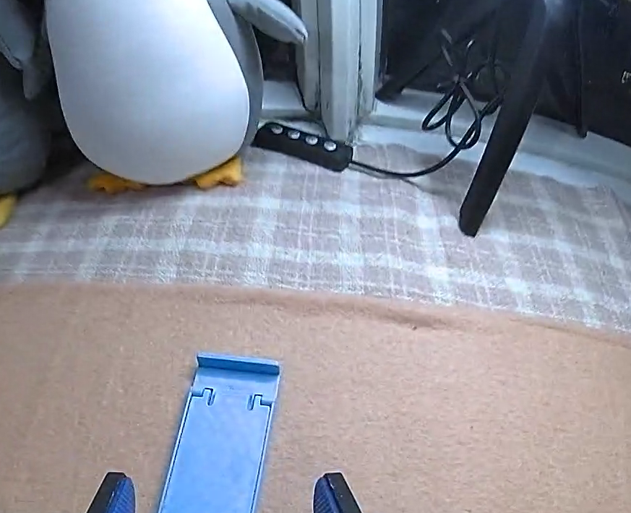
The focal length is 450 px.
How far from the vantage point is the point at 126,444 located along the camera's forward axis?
157 millimetres

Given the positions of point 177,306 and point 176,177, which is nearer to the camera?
point 177,306

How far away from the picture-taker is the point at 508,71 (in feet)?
0.794

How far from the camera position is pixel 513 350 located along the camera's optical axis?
0.659 ft

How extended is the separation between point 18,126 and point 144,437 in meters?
0.230

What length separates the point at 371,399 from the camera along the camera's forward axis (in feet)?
0.587

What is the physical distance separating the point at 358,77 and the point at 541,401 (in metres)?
0.229

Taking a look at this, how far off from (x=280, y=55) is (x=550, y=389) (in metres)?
0.299

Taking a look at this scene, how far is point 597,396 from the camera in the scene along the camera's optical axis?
0.610 feet

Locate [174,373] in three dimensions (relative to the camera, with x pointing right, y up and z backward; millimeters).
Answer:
(-61, -50, -182)

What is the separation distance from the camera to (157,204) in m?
0.268

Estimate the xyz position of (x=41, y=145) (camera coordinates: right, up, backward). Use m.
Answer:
(-0.186, 0.091, -0.269)

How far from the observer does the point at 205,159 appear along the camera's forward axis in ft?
0.854

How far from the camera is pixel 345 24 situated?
0.261m

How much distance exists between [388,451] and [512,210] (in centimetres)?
19.2

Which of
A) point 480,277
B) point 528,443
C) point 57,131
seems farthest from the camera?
point 57,131

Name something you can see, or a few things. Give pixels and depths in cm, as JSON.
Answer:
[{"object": "flat blue plastic phone stand", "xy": [220, 451], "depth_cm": 15.4}]

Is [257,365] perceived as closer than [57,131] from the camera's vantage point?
Yes
